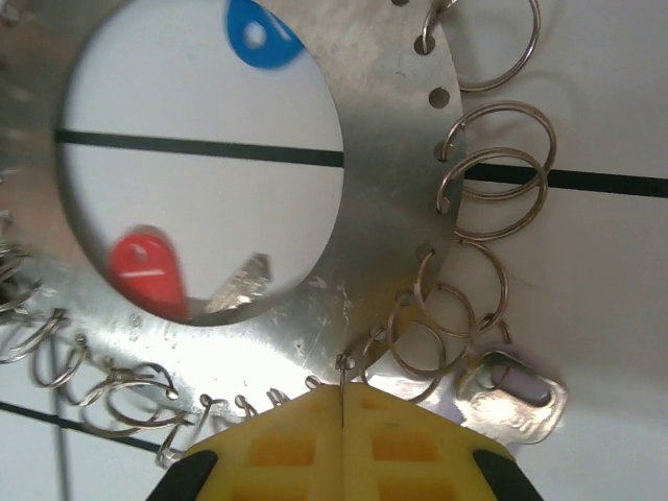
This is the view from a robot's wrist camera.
Trimming the image from the bottom edge upward, which of the blue tag at (282, 46) or the red-headed key at (142, 261) stays visible longer?
A. the blue tag B. the red-headed key
A
If I poke the right side of the red-headed key at (142, 261), as seen in the image, does it move closer to the blue tag at (282, 46)?
A. yes B. no
B
If the blue tag at (282, 46) were pushed toward the left edge of the photo, would it get horizontally farther from the red-headed key at (142, 261)?
A. no B. yes
A
